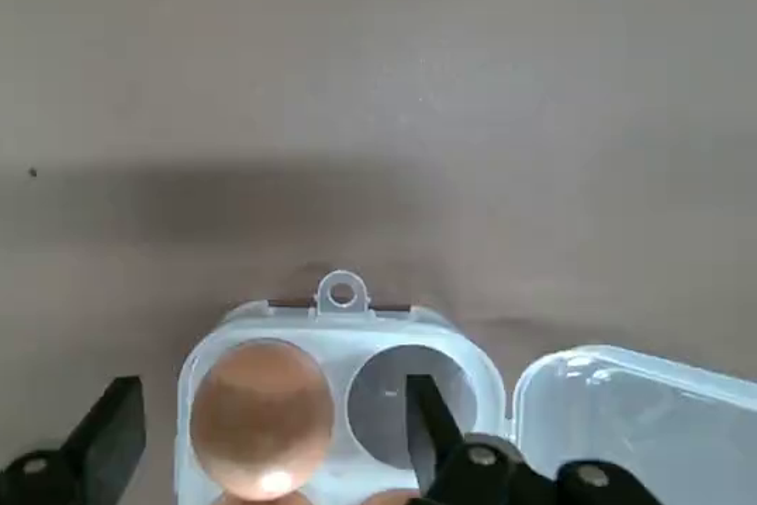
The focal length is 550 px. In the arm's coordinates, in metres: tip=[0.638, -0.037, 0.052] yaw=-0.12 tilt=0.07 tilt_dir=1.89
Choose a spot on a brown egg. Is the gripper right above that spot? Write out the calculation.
Brown egg: at (266, 400)
Spot straight below the gripper: (279, 383)
Error right in the picture ~ -0.003 m
Error up in the picture ~ -0.004 m
Picture right, in the arm's axes = (cos(yaw), sin(yaw)) = (cos(-0.12), sin(-0.12)) = (0.993, -0.120)
Picture up, in the arm's axes = (-sin(yaw), cos(yaw)) = (0.120, 0.993)
Move = error right * picture right + error up * picture up = -0.003 * (0.993, -0.120) + (-0.004) * (0.120, 0.993) = (-0.003, -0.004) m
Target = tip + move = (0.638, -0.037) + (-0.003, -0.004) = (0.635, -0.041) m
Distance to move = sqrt((-0.003)**2 + (-0.004)**2) = 0.005 m
Lined up (within 0.02 m)? 0.005 < 0.02, so yes
